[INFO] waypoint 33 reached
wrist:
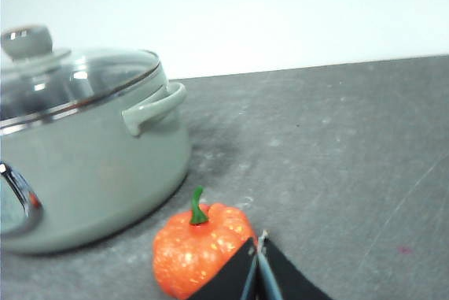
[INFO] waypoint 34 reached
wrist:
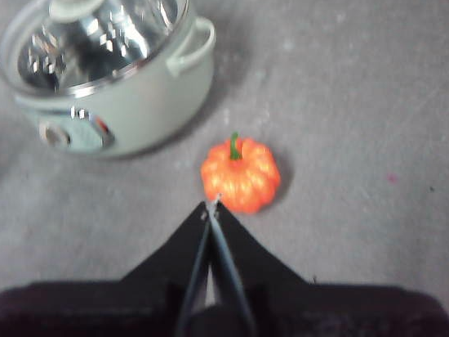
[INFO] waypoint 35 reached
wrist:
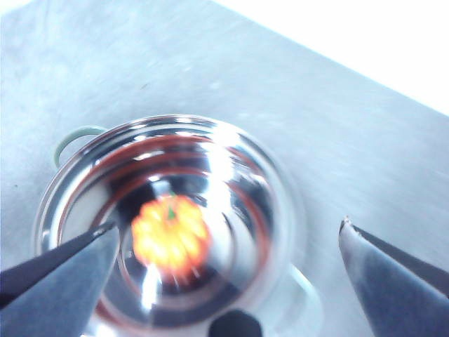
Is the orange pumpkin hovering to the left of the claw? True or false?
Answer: True
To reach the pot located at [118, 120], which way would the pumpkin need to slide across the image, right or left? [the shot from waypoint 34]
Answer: Left
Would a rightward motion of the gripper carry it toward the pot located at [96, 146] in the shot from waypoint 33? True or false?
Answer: False
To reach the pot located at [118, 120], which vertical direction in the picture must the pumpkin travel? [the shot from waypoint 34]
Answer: Up
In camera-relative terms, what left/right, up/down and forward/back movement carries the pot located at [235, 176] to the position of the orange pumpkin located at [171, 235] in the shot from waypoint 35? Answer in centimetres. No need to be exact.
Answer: 6 cm left; 6 cm down; 5 cm back
